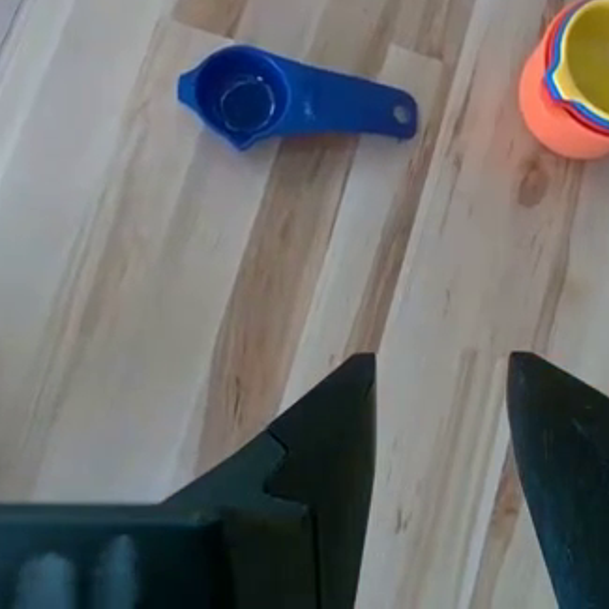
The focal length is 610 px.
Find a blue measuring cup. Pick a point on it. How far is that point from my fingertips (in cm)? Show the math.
Where the fingertips would meet: at (449, 383), depth ≈ 11.0 cm
Blue measuring cup: at (259, 94), depth ≈ 34.7 cm
Forward = object depth - fingertip depth = 34.7 - 11.0 = 23.7 cm
Right of the fingertips ≈ -8.7 cm
Down from the fingertips ≈ -12.4 cm
Distance = √(forward² + right² + down²) = √(23.7² + (-8.7)² + (-12.4)²) = 28.1 cm
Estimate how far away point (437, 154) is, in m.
0.369
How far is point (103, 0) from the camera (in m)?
0.348
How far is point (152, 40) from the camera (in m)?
0.350
